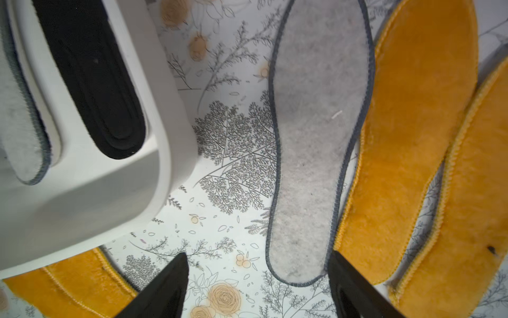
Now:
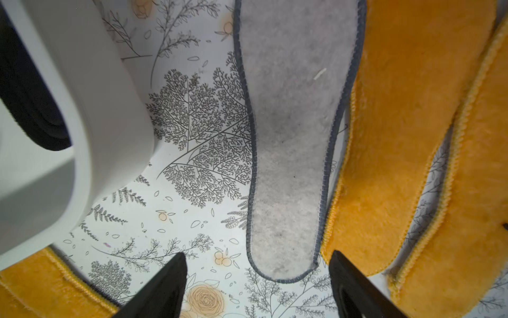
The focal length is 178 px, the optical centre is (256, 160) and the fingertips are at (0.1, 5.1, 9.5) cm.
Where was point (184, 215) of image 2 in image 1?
[213, 219]
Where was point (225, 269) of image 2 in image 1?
[245, 271]
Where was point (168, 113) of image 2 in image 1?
[209, 134]
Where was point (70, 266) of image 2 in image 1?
[108, 258]
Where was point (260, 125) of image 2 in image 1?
[285, 150]
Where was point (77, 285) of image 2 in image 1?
[113, 275]
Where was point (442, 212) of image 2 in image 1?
[436, 233]
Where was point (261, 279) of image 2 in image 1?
[276, 282]
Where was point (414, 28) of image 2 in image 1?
[412, 86]
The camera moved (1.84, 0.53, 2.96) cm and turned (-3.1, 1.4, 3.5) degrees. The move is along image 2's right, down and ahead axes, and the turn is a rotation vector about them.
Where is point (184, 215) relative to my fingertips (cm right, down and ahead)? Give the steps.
Match in image 1: (213, 219)
Lens distortion: small
With the camera's turn undone = (213, 219) rotated by (3.1, -1.4, -3.5) degrees = (212, 211)
Parallax in x = 212 − 184 = 28 px
Pixels from centre = 212 − 256 = -44 px
Depth = (focal length × move right − pixels from centre × move ahead) / parallax = (178 × 1.84 − (-44) × 2.96) / 28 = (327.52 − (-130.24)) / 28 = 457.76 / 28 = 16.3 cm
Right of the camera ≈ -6.6 cm
Down from the camera ≈ 4.7 cm
Offset = (right, down, depth) − fingertips = (-6.6, 4.7, 16.3) − (0.1, 5.1, 9.5) = (-6.7, -0.4, 6.8) cm
Between the fingers? no
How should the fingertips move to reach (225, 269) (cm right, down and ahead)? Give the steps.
Match in image 1: (245, 271)
Lens distortion: small
With the camera's turn undone = (245, 271) rotated by (3.1, -1.4, -3.5) degrees = (247, 259)
Parallax in x = 247 − 225 = 22 px
Pixels from centre = 247 − 256 = -9 px
Depth = (focal length × move right − pixels from centre × move ahead) / parallax = (178 × 1.84 − (-9) × 2.96) / 22 = (327.52 − (-26.64)) / 22 = 354.16 / 22 = 16.1 cm
Right of the camera ≈ -2.8 cm
Down from the camera ≈ 9.2 cm
Offset = (right, down, depth) − fingertips = (-2.8, 9.2, 16.1) − (0.1, 5.1, 9.5) = (-2.9, 4.1, 6.6) cm
Between the fingers? no
